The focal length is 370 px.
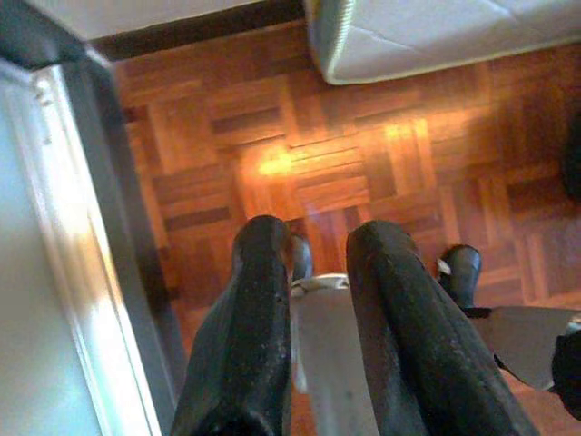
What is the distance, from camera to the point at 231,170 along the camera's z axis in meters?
0.67

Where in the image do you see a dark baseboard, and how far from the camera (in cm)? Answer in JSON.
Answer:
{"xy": [191, 27], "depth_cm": 62.2}

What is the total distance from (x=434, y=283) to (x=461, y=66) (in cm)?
70.6

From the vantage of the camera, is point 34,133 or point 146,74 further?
point 146,74

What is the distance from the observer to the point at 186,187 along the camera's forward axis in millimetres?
674

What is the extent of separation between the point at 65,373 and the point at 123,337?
9.0cm

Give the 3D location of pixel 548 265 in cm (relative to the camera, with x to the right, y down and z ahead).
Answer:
(49.0, 9.0, 69.4)

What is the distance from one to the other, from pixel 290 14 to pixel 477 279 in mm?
572

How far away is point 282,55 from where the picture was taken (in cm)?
65.1

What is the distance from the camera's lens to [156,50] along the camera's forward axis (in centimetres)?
65.1

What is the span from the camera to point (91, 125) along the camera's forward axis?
57.6 cm

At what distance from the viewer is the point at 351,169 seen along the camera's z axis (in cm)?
66.6

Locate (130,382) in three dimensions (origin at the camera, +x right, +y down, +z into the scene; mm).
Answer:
(-262, 269, 600)

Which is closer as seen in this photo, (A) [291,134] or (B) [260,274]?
(B) [260,274]

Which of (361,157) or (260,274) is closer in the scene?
(260,274)

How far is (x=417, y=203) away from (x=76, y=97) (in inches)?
23.58

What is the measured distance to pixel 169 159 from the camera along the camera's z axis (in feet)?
2.19

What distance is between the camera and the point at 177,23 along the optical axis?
607 mm
